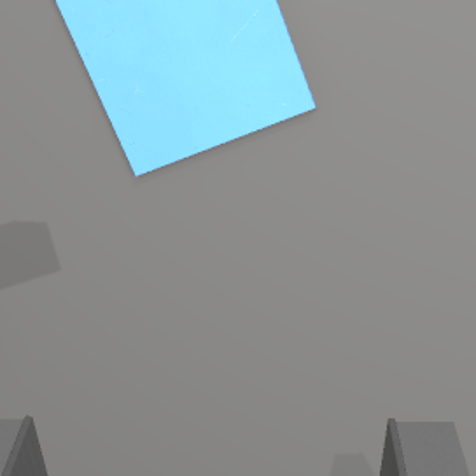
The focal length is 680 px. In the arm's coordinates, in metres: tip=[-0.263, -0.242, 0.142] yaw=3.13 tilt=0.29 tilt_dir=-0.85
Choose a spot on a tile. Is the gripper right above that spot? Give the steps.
Tile: pixel (182, 42)
Where the gripper would land: (312, 222)
Offset right in the image ≈ -0.049 m
Offset up in the image ≈ 0.065 m
Image right, in the arm's axes = (cos(yaw), sin(yaw)) = (cos(3.13), sin(3.13)) = (-1.000, 0.012)
Image up, in the arm's axes = (-sin(yaw), cos(yaw)) = (-0.012, -1.000)
Move = offset right × image right + offset up × image up = -0.049 × (-1.000, 0.012) + 0.065 × (-0.012, -1.000) = (0.048, -0.066) m
New position = tip + move = (-0.263, -0.242) + (0.048, -0.066) = (-0.215, -0.308) m
Length of the move = √(0.048² + (-0.066)²) = 0.082 m
Lined up (within 0.02 m)? 0.082 ≥ 0.02, so no
